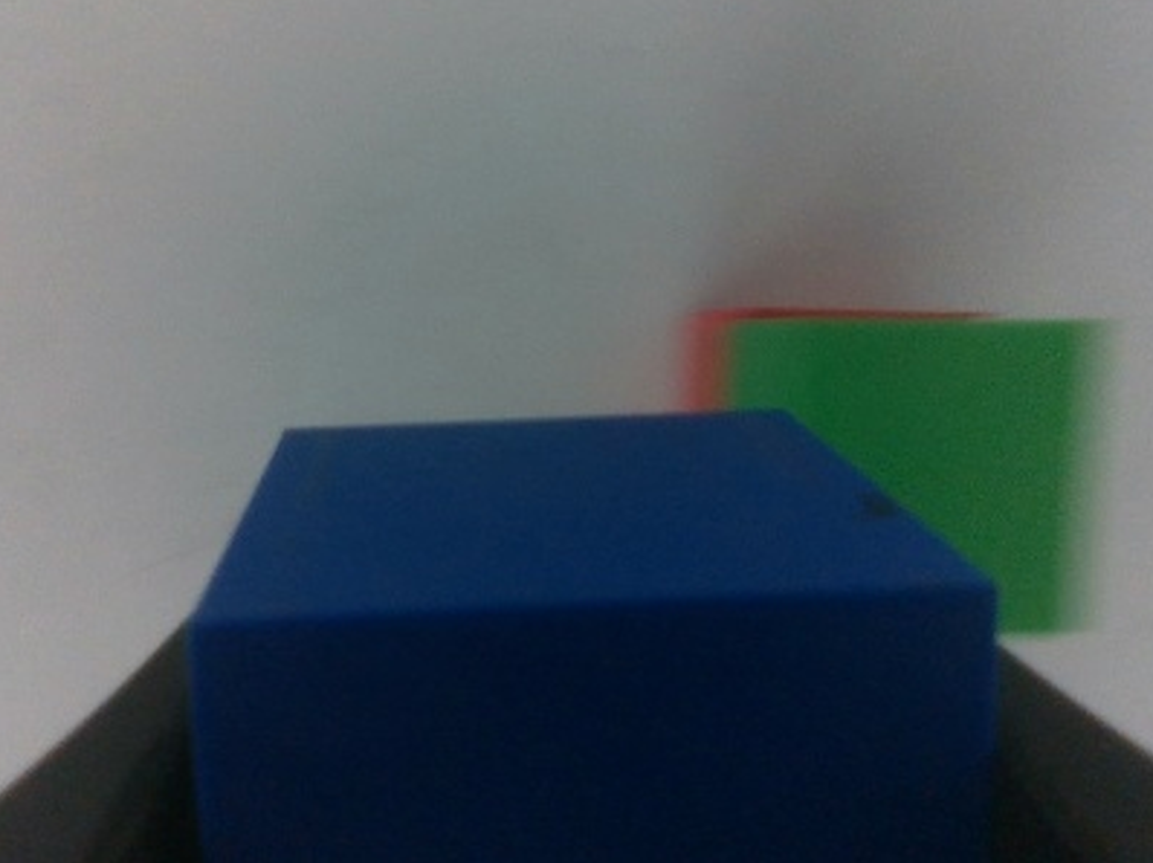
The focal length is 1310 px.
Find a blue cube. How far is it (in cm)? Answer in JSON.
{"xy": [589, 641], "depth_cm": 9.2}
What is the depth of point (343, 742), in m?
0.09
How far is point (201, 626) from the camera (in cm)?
9.3
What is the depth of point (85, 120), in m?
0.29
